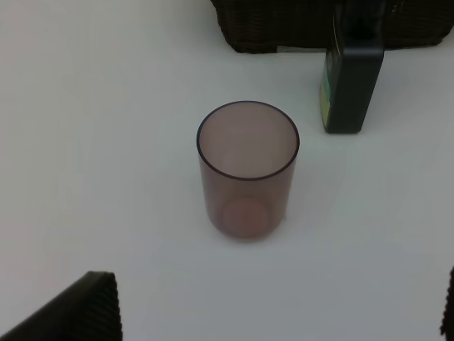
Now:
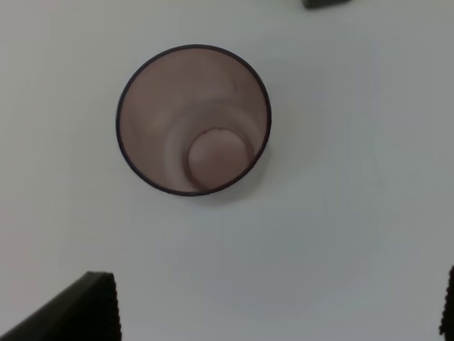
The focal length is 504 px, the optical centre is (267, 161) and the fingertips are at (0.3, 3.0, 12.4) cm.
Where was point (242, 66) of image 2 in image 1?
[290, 124]
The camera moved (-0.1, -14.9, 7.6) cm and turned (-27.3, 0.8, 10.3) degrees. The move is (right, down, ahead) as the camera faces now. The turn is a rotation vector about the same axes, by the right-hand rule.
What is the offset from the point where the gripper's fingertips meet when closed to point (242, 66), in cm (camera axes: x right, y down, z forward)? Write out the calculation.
In image 1: (290, 124)
Lens distortion: small
Corrected for the turn = (290, 124) rotated by (27.3, -0.8, -10.3) degrees = (254, -150)
Shift in y = -150 − 66 = -216 px
Pixels from centre = -150 − 161 = -311 px
Depth = (focal length × move down − pixels from centre × move ahead) ÷ shift = (504 × (-14.9) − (-311) × 7.6) ÷ (-216) = (-7509.6 − (-2363.6)) ÷ (-216) = -5146 ÷ (-216) = 23.8 cm
Right of the camera = (x − centre x) × depth ÷ focal length = (242 − 267) × 23.8 ÷ 504 = -1.2 cm
Down from the camera = (y − centre y) × depth ÷ focal length = (66 − 161) × 23.8 ÷ 504 = -4.5 cm
From the fingertips = (right, down, depth) − fingertips = (-1.2, -4.5, 23.8) − (0.3, 3.0, 12.4) = (-1.5, -7.5, 11.4) cm
Between the fingers? no
